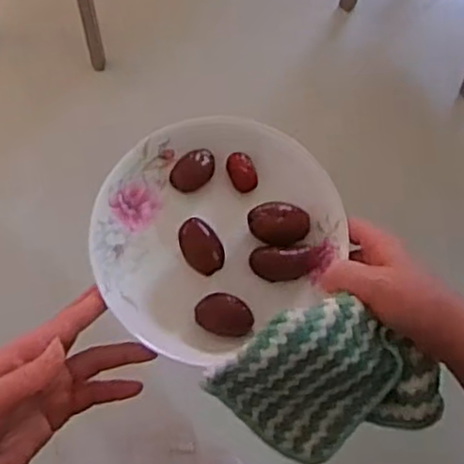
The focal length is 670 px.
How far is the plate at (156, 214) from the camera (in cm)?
47.5
